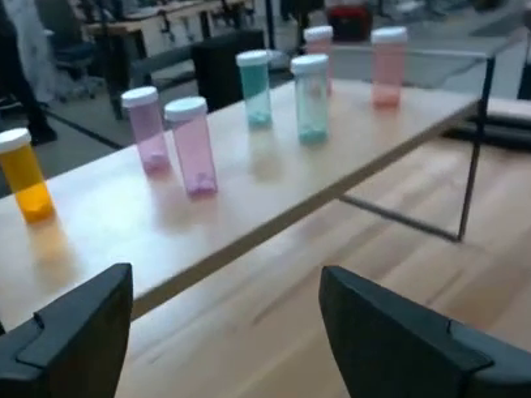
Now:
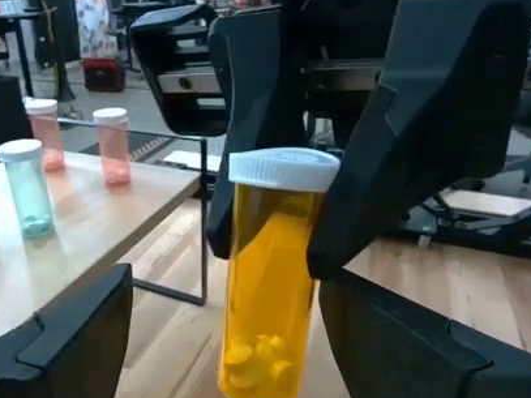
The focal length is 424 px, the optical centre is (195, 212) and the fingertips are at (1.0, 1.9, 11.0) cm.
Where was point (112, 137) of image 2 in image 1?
[389, 59]
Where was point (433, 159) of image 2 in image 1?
out of view
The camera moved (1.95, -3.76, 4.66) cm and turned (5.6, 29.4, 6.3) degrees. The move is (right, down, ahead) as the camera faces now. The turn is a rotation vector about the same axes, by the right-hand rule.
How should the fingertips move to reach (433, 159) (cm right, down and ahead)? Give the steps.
Same point in image 1: out of view, so can't triangulate
Depth by eye ≈ 10.8 cm
Right of the camera = (x − centre x) × depth ÷ focal length = (433 − 195) × 10.8 ÷ 424 = 6.1 cm
Down from the camera = (y − centre y) × depth ÷ focal length = (159 − 212) × 10.8 ÷ 424 = -1.4 cm
Offset = (right, down, depth) − fingertips = (6.1, -1.4, 10.8) − (1.0, 1.9, 11.0) = (5.1, -3.3, -0.2) cm
Between the fingers? no
